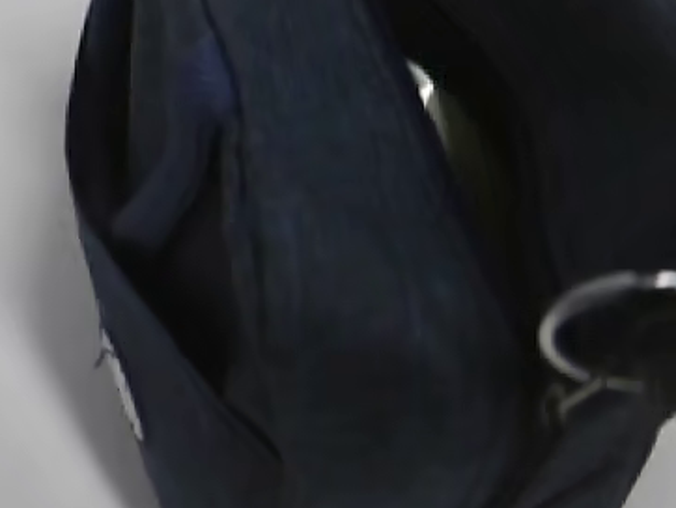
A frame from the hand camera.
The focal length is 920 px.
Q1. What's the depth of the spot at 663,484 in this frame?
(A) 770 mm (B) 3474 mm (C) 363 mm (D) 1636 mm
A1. (C) 363 mm

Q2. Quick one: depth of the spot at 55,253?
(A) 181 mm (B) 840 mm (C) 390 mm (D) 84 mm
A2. (C) 390 mm

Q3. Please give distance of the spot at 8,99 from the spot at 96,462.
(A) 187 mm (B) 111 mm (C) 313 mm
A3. (A) 187 mm

